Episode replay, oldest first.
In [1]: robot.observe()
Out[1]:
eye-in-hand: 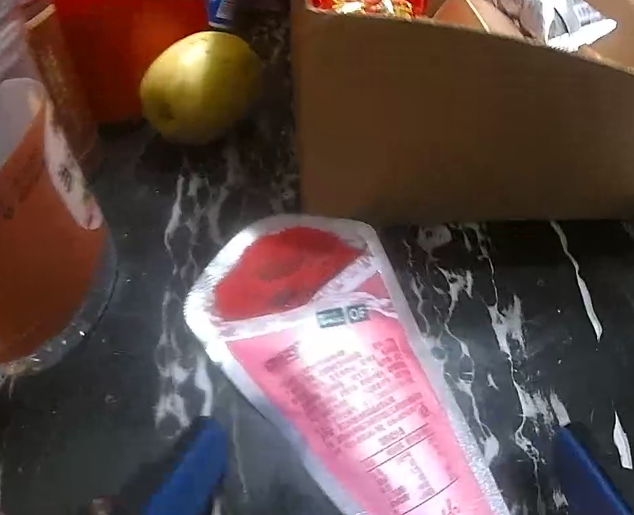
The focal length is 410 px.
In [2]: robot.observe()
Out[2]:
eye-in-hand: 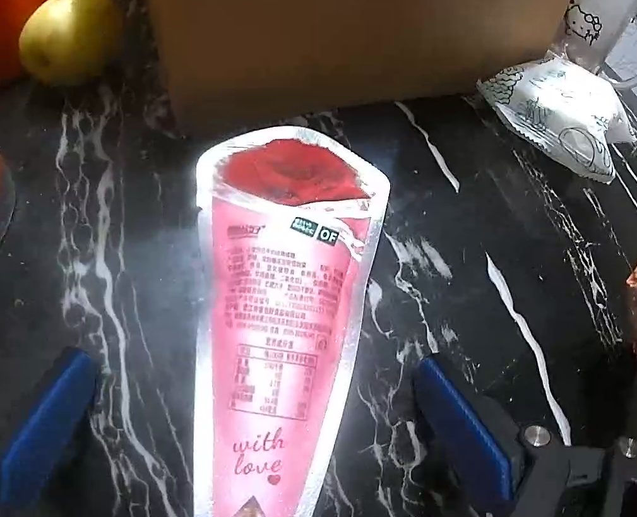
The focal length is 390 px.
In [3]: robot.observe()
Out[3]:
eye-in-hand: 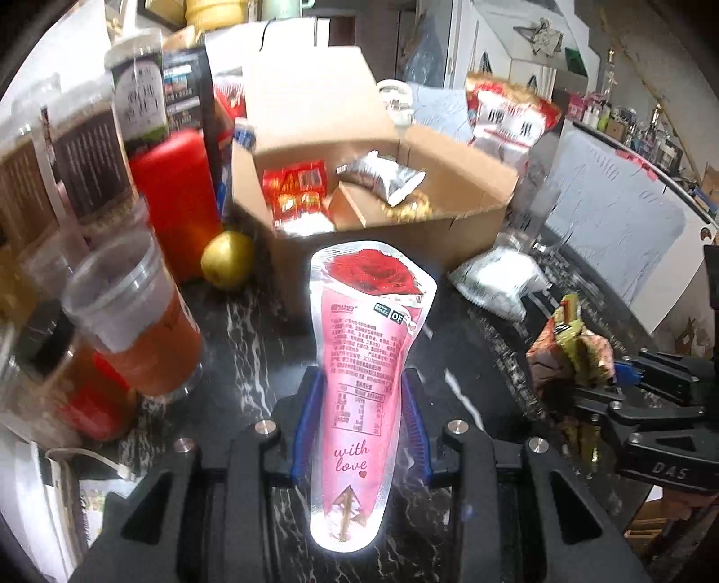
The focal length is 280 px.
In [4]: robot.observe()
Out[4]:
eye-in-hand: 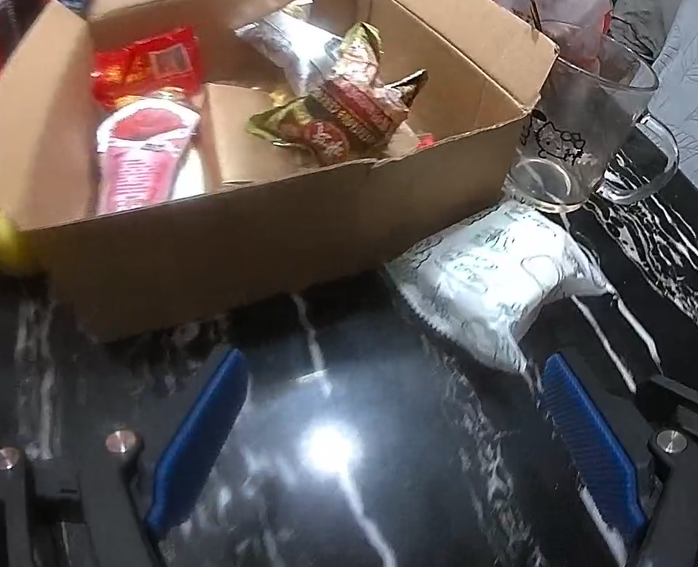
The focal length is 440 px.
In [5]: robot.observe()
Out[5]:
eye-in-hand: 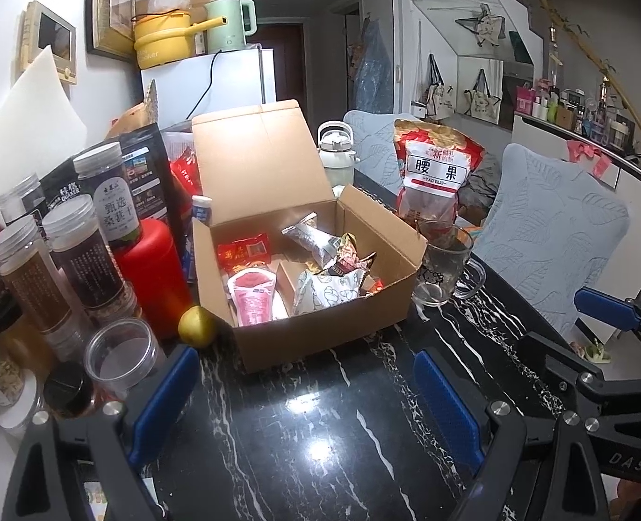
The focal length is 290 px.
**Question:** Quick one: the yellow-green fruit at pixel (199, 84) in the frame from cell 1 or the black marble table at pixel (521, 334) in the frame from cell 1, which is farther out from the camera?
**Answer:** The yellow-green fruit

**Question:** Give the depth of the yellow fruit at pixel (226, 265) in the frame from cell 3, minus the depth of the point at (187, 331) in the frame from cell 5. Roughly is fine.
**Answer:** -10cm

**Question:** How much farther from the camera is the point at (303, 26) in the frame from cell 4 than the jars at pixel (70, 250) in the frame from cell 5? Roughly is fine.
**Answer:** 8cm

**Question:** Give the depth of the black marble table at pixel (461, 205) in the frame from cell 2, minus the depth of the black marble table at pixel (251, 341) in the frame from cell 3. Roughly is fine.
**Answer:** -6cm

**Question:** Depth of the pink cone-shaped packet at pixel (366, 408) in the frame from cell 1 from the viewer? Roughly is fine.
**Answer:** 12cm

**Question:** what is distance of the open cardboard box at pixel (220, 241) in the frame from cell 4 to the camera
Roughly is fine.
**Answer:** 17cm

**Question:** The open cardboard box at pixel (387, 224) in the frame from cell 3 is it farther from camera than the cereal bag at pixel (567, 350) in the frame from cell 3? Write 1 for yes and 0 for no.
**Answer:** 1

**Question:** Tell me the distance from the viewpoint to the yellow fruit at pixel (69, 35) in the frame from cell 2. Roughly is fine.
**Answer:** 13cm

